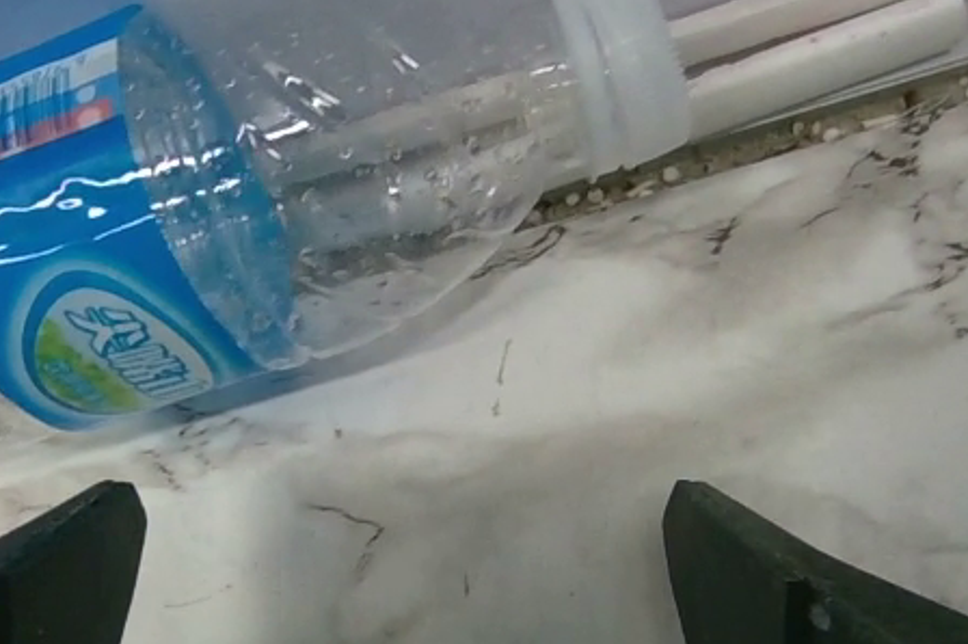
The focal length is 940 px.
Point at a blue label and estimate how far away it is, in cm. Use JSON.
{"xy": [76, 320], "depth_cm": 13.9}
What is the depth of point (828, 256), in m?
0.168
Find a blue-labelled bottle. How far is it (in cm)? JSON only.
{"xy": [178, 202], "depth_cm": 13.2}
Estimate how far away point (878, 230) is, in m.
0.167
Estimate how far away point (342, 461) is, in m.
0.177
